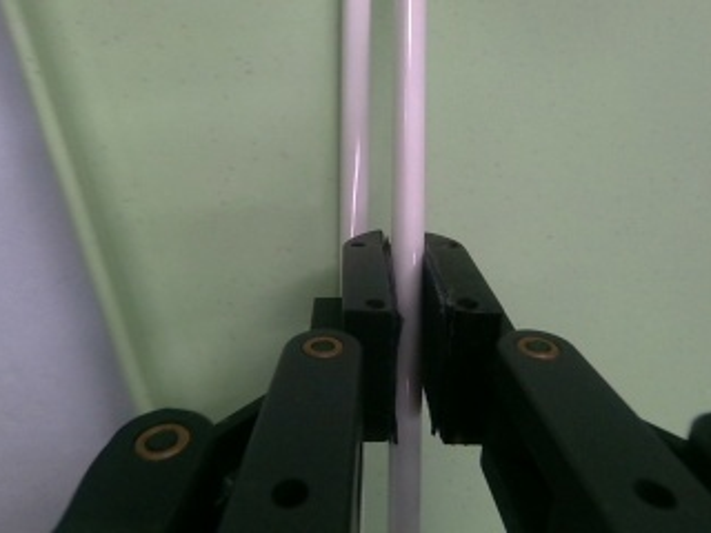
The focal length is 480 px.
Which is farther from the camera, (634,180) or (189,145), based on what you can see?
(634,180)

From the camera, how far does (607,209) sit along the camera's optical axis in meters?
0.152

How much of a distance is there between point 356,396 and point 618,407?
0.033 m

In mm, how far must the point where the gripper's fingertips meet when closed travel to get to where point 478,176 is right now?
42

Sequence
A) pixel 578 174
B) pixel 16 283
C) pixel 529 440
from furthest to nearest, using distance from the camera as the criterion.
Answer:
pixel 578 174
pixel 16 283
pixel 529 440

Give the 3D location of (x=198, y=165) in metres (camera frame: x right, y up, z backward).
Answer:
(-0.034, 0.022, -0.104)

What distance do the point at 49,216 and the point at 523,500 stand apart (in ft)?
0.323

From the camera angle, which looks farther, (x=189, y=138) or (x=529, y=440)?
(x=189, y=138)

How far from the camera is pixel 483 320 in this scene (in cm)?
7.6

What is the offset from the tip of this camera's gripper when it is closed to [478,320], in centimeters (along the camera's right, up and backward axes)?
(1.1, -0.7, 3.5)

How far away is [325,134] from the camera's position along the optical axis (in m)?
0.116

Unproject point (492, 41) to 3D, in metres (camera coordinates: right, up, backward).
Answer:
(0.039, 0.065, -0.139)

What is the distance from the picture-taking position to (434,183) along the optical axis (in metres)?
0.127

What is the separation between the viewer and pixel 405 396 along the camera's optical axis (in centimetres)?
8.9

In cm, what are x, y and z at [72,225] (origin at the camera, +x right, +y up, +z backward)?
(-5.7, 0.8, -9.6)

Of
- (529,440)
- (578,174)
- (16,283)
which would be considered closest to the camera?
(529,440)

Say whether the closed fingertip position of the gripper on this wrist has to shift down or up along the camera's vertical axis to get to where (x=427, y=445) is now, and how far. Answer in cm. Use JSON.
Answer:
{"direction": "down", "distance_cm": 4.1}

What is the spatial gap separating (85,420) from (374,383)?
6.0cm

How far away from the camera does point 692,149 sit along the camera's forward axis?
0.171 m

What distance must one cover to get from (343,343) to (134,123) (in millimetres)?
66

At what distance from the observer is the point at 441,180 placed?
0.419 feet

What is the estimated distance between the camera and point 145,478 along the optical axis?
0.172 ft

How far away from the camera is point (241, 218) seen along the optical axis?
10.6 centimetres

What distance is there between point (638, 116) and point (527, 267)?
0.238 feet

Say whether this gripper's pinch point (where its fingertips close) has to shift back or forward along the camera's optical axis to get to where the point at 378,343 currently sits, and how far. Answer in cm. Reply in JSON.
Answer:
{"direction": "back", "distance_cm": 3.6}

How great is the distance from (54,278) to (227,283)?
0.033 m

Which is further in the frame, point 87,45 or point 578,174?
point 578,174
